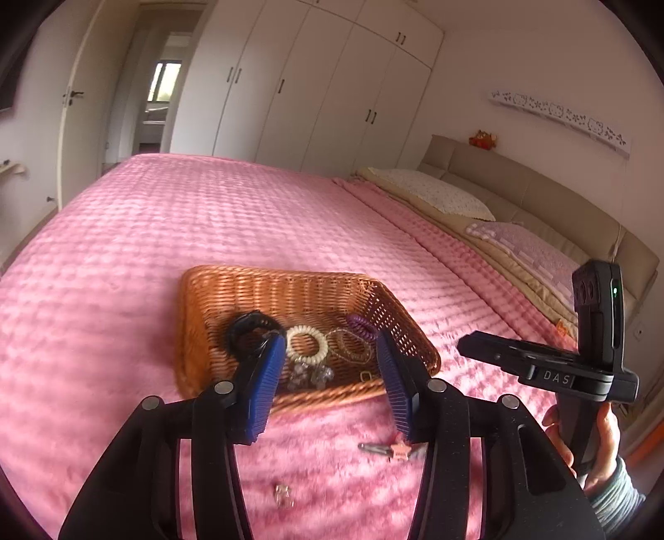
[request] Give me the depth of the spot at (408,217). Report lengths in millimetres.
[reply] 1106
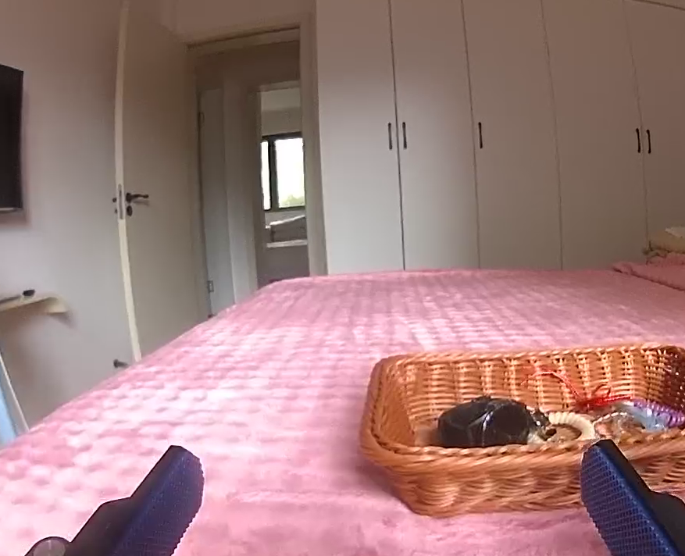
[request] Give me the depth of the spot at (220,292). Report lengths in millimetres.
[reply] 4119
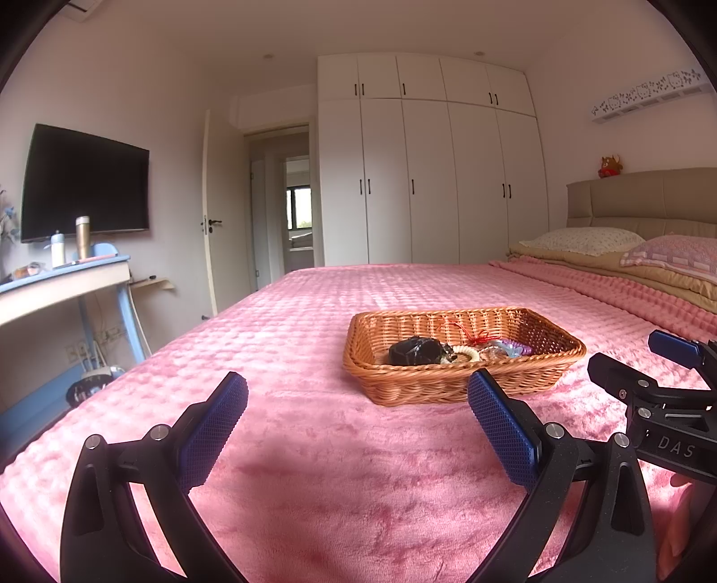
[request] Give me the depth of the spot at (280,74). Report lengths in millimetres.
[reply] 2116
